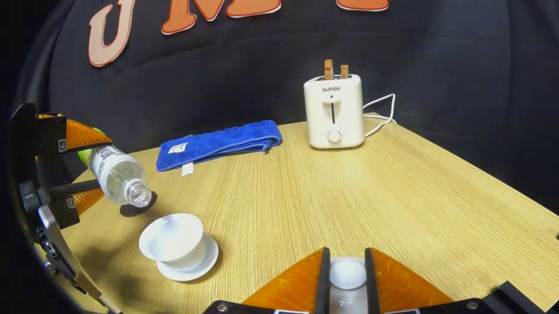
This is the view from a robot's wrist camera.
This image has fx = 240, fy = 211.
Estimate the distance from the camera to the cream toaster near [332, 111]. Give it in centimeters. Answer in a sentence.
In this image, the depth of the cream toaster near [332, 111] is roughly 48.4 cm.
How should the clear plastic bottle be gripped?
Hold it gently around its middle so the thin plastic doesn't get crushed.
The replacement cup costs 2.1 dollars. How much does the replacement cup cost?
2.1 dollars
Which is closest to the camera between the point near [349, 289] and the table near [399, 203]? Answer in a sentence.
Between the table near [399, 203] and the point near [349, 289], the nearer to the camera turns out to be the point near [349, 289].
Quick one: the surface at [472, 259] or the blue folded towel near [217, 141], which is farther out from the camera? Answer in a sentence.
Seen from the camera, of the blue folded towel near [217, 141] and the surface at [472, 259] the further one is the blue folded towel near [217, 141].
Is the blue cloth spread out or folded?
folded
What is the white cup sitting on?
a white saucer
